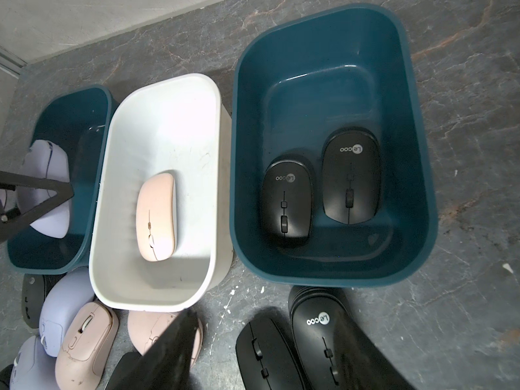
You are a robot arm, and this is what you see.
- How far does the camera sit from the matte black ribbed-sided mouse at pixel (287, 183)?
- Maybe 22.8 cm.
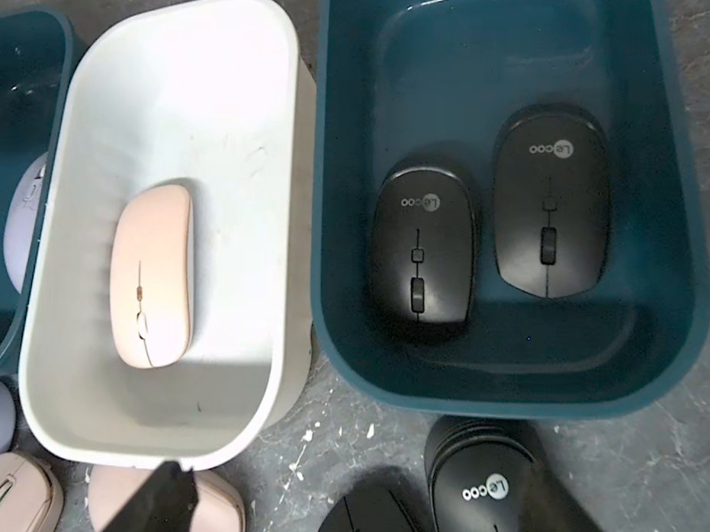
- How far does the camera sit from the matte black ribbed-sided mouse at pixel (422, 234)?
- Maybe 26.6 cm.
